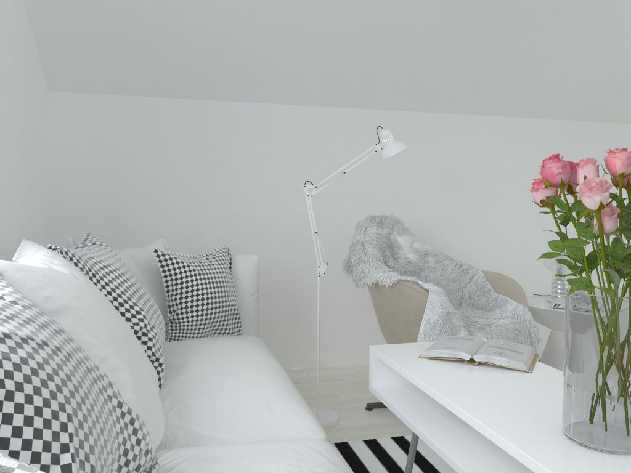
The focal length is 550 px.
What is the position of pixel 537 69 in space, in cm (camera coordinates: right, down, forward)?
(134, -101, 330)

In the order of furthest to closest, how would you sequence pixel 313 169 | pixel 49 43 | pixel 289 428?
pixel 313 169 > pixel 49 43 > pixel 289 428

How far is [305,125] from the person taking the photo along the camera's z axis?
3.34m

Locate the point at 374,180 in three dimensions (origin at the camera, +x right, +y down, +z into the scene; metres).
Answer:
(0.37, -0.35, 3.46)

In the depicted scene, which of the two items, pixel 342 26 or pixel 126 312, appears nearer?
pixel 126 312

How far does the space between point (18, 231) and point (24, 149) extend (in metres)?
0.39

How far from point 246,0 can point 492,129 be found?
187 cm

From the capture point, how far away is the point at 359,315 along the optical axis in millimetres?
3479

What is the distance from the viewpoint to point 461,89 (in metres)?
3.38

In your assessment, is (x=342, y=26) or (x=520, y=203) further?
(x=520, y=203)

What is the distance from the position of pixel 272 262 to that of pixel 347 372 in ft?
2.67

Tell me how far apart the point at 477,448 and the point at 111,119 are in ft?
8.44

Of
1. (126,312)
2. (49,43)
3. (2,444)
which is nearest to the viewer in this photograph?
(2,444)

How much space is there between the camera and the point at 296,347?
339 centimetres

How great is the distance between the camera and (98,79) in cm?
295

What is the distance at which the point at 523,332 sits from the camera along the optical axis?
2.51 meters

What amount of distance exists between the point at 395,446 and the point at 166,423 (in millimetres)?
1188

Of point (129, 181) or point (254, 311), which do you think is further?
point (129, 181)

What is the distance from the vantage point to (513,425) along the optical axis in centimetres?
120

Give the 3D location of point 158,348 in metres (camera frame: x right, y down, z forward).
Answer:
(-0.47, 0.34, 1.65)

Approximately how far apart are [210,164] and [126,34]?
82 centimetres

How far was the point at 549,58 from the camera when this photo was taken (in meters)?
3.23

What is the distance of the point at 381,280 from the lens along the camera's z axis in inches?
96.0
